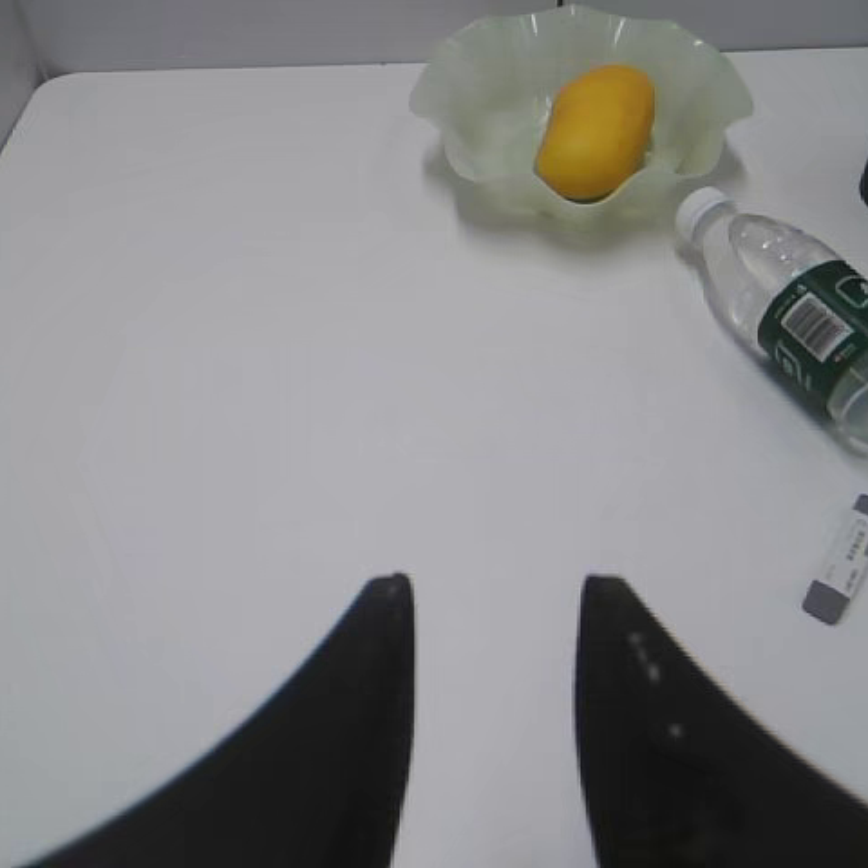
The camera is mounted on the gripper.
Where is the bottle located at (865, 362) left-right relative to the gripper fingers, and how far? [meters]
0.175 meters to the right.
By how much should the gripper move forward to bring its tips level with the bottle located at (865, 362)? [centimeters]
29.1 centimeters.
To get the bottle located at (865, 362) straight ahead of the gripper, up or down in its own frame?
Down.
